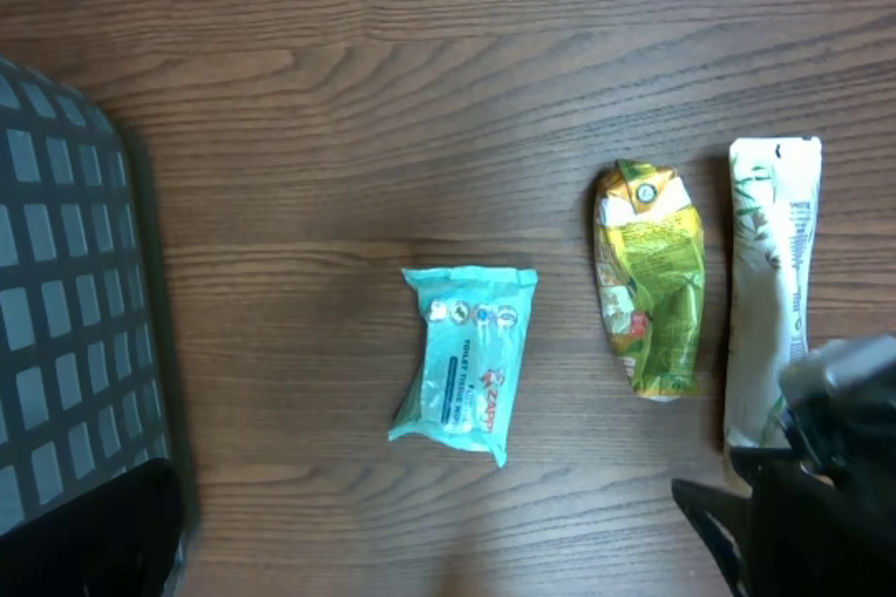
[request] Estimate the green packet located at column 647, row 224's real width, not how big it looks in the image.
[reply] 0.062 m
